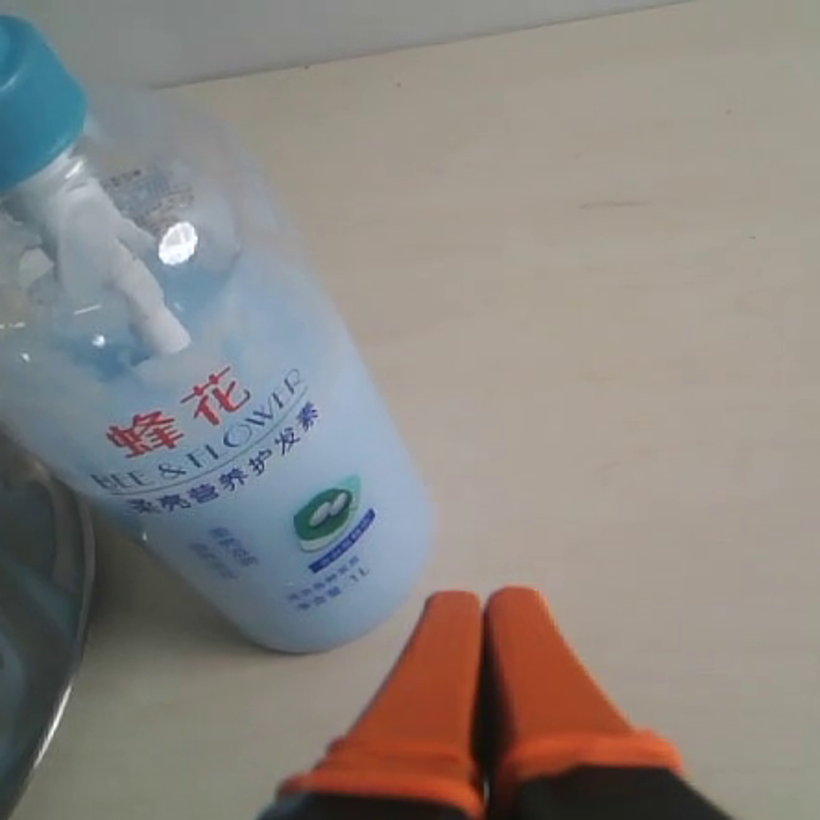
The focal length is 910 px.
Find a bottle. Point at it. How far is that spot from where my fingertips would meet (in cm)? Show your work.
Where the fingertips would meet: pixel (483, 662), depth: about 12.0 cm
Bottle: pixel (200, 425), depth: about 20.9 cm
Forward = object depth - fingertip depth = 20.9 - 12.0 = 8.9 cm
Right of the fingertips: about -6.4 cm
Down from the fingertips: about -2.9 cm
Total distance = sqrt(forward^2 + right^2 + down^2) = sqrt(8.9^2 + (-6.4)^2 + (-2.9)^2) = 11.3 cm
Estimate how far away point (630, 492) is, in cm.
33.0
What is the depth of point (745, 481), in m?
0.323
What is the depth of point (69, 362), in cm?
19.0
